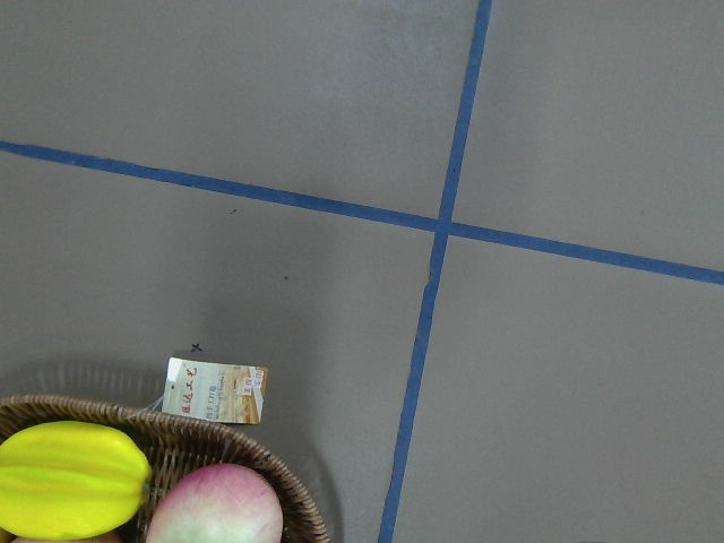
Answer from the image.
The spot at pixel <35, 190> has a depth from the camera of 15.8 inches.
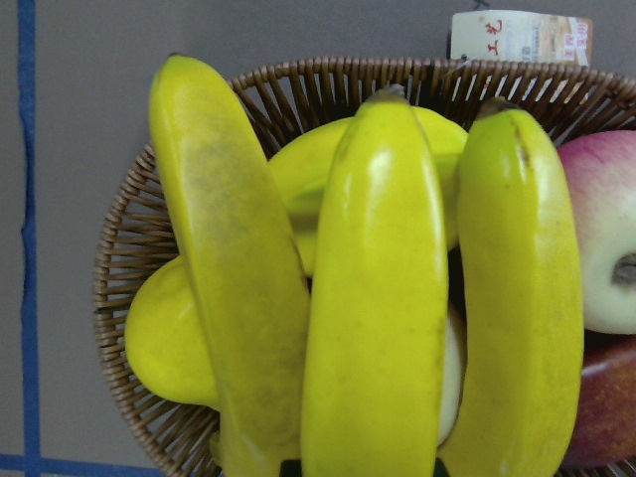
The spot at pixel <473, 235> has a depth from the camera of 6.2 inches.
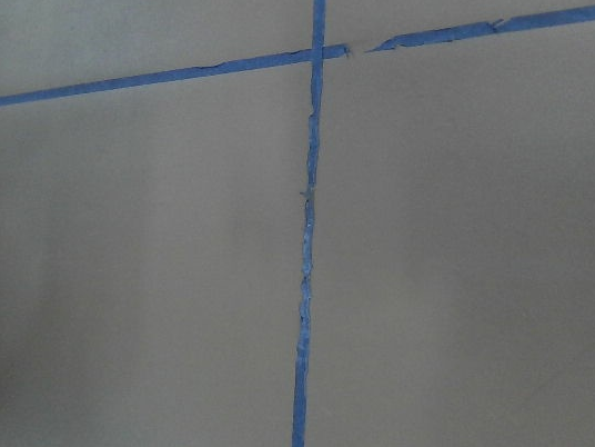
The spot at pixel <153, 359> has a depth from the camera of 16.8 inches.
